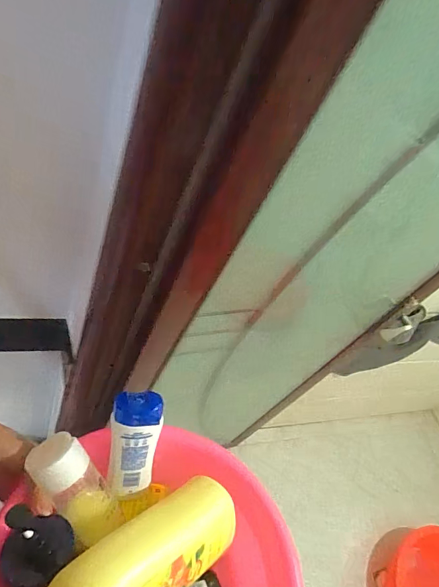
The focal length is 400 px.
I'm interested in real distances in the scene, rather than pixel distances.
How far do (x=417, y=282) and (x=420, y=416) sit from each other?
144.2cm

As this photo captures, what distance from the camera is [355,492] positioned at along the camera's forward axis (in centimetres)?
178.8

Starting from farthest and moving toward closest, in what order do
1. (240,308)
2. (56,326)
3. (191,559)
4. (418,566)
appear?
(418,566), (56,326), (240,308), (191,559)

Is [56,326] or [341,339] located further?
[341,339]

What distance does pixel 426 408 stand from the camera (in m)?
2.078

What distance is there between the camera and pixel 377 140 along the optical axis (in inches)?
19.73

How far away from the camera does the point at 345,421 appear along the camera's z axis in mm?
1970

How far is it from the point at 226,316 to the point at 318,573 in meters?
1.378

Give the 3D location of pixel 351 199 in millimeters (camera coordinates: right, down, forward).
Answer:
(168, -117, 564)

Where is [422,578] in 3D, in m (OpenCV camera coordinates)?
(0.775, 1.104, 1.509)

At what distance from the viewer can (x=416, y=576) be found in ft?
4.975

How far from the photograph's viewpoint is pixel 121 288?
72.1cm

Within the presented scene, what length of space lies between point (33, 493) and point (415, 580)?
68.46 inches

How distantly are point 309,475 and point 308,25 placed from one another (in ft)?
5.603

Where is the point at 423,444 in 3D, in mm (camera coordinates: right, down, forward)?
(1004, 770, 2039)

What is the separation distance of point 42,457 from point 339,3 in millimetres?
527

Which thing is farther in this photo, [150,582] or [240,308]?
[240,308]

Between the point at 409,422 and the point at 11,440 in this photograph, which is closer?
the point at 11,440

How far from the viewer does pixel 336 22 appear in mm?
455

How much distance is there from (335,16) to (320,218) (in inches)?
8.53

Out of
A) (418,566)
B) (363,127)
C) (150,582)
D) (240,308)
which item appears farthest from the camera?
(418,566)

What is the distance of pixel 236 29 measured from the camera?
384 mm

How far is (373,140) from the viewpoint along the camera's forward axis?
1.633ft
